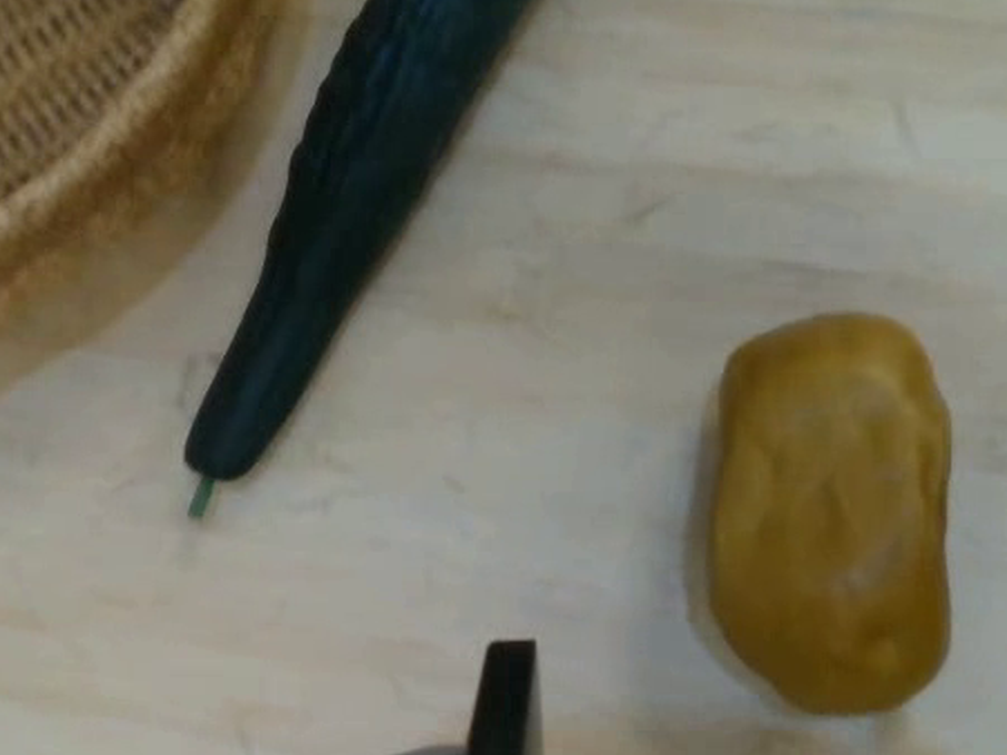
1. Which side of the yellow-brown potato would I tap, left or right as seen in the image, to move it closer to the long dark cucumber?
right
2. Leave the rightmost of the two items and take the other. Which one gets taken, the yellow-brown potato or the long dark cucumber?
the long dark cucumber
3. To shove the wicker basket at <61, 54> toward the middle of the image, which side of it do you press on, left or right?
left
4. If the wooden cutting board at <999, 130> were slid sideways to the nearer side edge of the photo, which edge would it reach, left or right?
right
